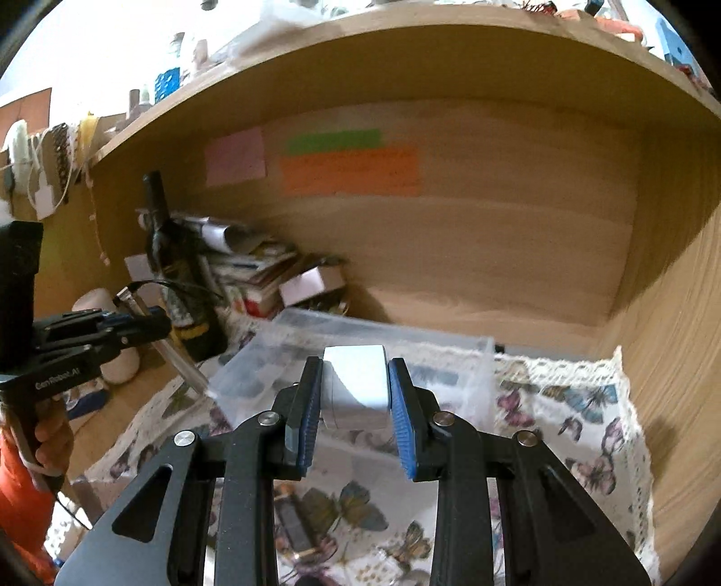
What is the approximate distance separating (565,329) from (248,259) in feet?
1.589

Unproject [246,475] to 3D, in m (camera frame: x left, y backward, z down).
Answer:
(0.025, -0.053, 0.042)

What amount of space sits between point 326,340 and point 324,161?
0.251 metres

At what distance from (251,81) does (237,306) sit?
31.7 cm

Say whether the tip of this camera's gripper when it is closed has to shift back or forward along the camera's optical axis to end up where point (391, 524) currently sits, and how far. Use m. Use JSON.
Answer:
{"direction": "forward", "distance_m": 0.048}

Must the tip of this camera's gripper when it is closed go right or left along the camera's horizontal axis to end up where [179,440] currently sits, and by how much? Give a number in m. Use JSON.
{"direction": "left", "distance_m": 0.051}

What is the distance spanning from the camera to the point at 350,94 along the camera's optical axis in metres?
0.249

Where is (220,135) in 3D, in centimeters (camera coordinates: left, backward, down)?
(22.6, -37.5, -28.1)

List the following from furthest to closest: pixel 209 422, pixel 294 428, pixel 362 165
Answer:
1. pixel 362 165
2. pixel 209 422
3. pixel 294 428

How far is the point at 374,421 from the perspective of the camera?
0.115m

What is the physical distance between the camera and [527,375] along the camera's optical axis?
29.9 cm

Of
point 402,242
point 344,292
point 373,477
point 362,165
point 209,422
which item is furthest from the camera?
point 344,292

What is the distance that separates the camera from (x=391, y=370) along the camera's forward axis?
0.114 meters

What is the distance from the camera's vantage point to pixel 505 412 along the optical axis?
0.859ft

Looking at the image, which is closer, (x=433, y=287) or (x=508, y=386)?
(x=508, y=386)

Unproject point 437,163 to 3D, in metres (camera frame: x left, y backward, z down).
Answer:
(-0.105, -0.308, -0.170)

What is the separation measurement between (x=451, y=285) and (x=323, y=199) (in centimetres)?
22.4

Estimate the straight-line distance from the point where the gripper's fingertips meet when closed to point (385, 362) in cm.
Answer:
1.9

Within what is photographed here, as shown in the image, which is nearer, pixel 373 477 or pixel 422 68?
pixel 422 68

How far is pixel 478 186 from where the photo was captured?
303 mm

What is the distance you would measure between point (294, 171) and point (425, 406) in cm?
39.1

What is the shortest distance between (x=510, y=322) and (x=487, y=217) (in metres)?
0.160

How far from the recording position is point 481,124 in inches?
10.24

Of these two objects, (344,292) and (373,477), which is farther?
(344,292)

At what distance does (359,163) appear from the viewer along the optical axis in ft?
1.132

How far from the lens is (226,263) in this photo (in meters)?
0.375

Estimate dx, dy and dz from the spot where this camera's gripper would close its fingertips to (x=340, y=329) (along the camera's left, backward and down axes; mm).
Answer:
(17, -218, 0)
